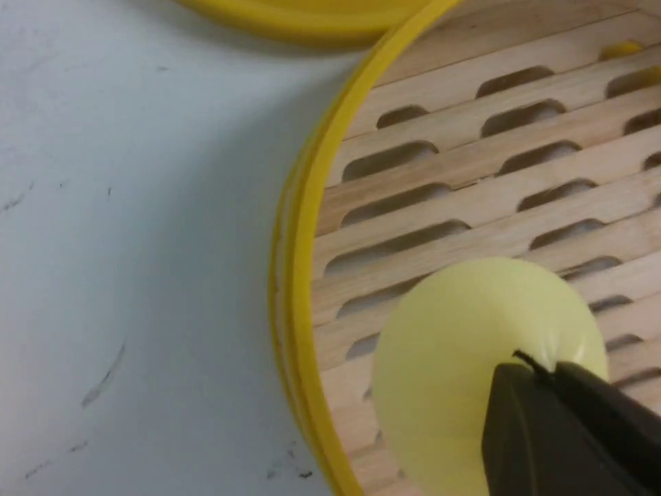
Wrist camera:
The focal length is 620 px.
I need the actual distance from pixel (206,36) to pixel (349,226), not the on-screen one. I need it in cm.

Looks like 9.9 centimeters.

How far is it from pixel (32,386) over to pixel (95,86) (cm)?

11.5 centimeters or so.

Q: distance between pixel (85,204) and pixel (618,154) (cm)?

roughly 20.1 centimeters

